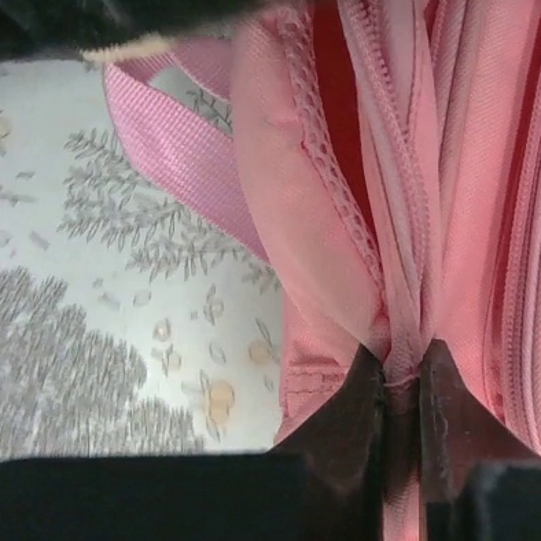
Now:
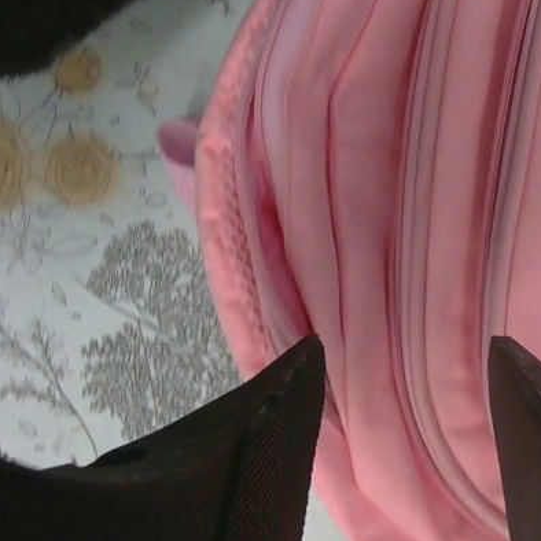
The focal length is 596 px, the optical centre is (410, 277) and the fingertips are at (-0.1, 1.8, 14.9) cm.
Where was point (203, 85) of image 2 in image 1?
[61, 134]
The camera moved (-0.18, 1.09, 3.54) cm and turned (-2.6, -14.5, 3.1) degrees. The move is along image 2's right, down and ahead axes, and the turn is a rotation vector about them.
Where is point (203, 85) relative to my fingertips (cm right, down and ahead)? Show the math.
In image 1: (61, 134)
Lens distortion: small
Without the rotation = (61, 134) rotated by (2.6, 14.5, -3.1) degrees = (231, 135)
Shift in y = 135 - 85 = 50 px
Pixels from centre = 135 - 277 = -142 px
Depth = (focal length · move down - pixels from centre · move ahead) / shift = (596 · 1.09 - (-142) · 3.54) / 50 = (649.64 - (-502.68)) / 50 = 1152.32 / 50 = 23.0 cm
Right of the camera = (x - centre x) · depth / focal length = (203 - 410) · 23.0 / 596 = -8.0 cm
Down from the camera = (y - centre y) · depth / focal length = (85 - 277) · 23.0 / 596 = -7.4 cm
Offset = (right, down, depth) - fingertips = (-8.0, -7.4, 23.0) - (-0.1, 1.8, 14.9) = (-7.9, -9.2, 8.1) cm
Would the fingertips close on that exact spot? no
